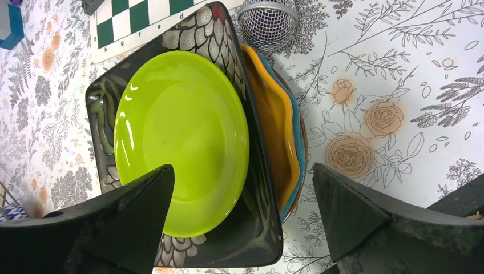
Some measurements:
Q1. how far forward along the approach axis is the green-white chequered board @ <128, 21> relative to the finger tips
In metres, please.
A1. The approach-axis offset between the TCP and the green-white chequered board @ <128, 21> is 0.26 metres.

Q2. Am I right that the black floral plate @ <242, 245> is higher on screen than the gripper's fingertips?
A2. No.

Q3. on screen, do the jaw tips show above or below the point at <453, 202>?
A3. In the camera image, the jaw tips are above the point at <453, 202>.

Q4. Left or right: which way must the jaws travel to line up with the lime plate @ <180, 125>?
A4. Horizontally, the lime plate @ <180, 125> is offset from the gripper to the left.

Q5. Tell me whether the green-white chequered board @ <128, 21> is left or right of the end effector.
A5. Relative to my fingers, the green-white chequered board @ <128, 21> is on my left.

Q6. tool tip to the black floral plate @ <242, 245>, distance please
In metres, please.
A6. The Euclidean distance from the gripper fingertips to the black floral plate @ <242, 245> is 0.06 metres.

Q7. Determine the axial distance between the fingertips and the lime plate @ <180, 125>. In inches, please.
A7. Along where the gripper points, the separation between its tips and the lime plate @ <180, 125> is 2 inches.

